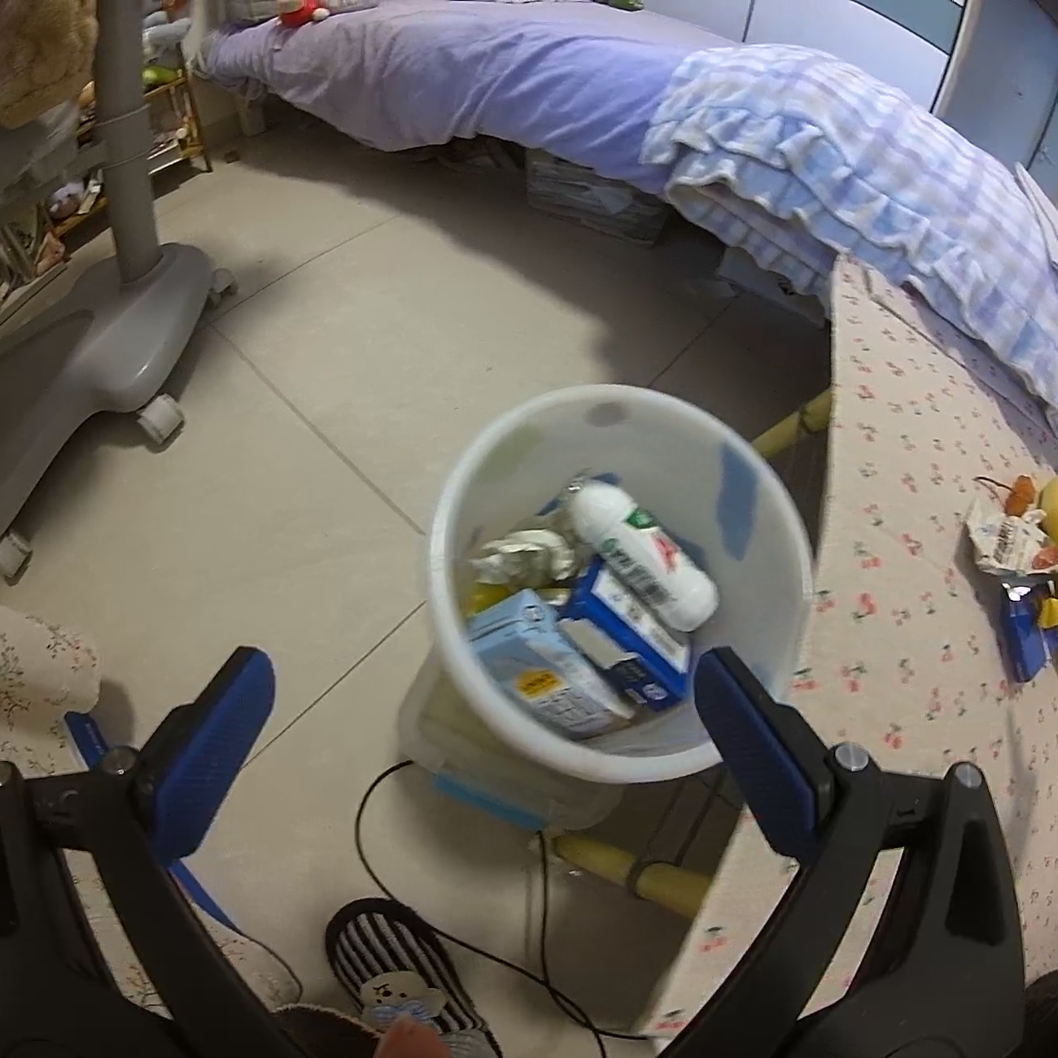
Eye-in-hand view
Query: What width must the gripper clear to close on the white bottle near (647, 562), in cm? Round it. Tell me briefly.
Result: About 4 cm, judging by the image.
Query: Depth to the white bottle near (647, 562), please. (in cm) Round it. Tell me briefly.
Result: That's 27 cm.
